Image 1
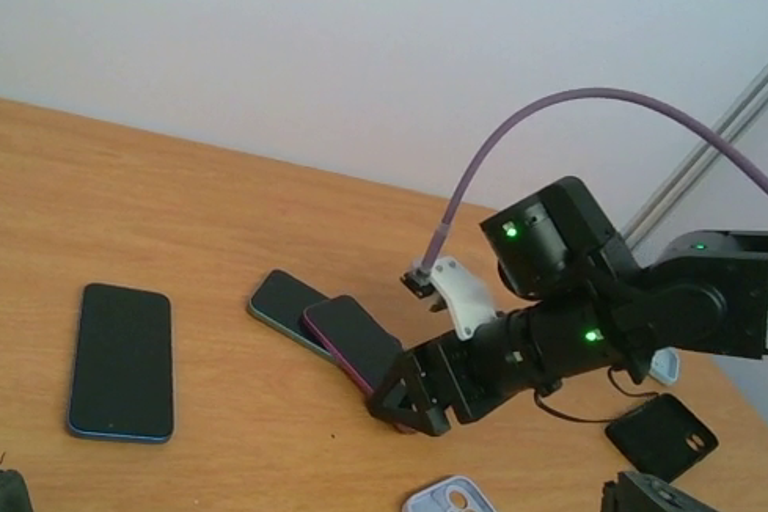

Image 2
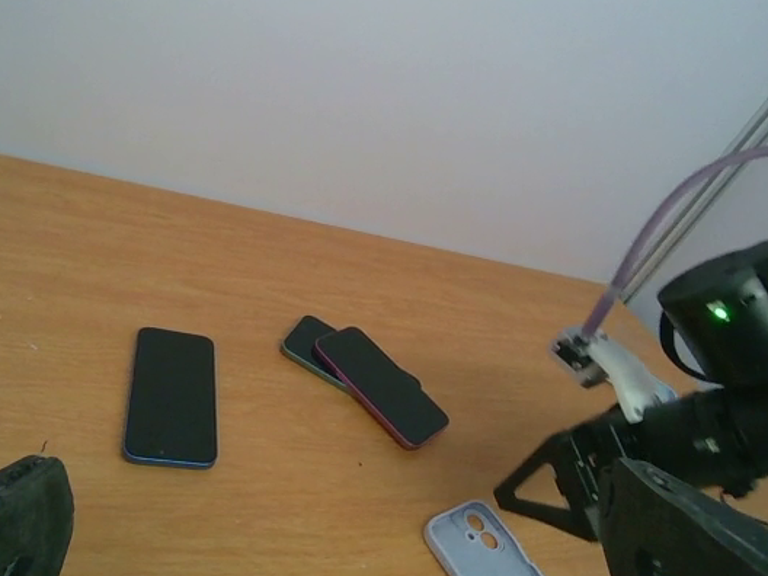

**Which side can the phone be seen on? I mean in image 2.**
Left

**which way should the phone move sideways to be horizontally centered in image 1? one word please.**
Right

